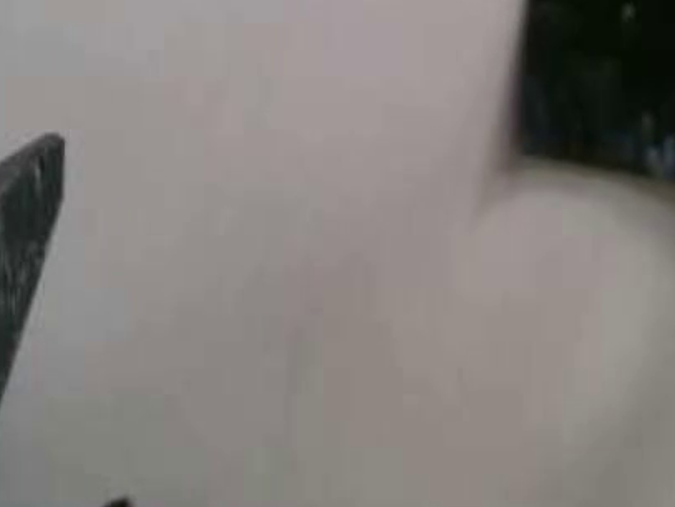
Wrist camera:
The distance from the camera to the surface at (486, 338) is 0.513 metres.
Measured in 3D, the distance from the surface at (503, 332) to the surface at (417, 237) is 0.071 metres.
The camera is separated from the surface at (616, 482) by 0.532 metres.
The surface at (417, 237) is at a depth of 0.499 metres.
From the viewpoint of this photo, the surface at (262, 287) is 0.511 metres away.
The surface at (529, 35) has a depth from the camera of 0.461 metres.
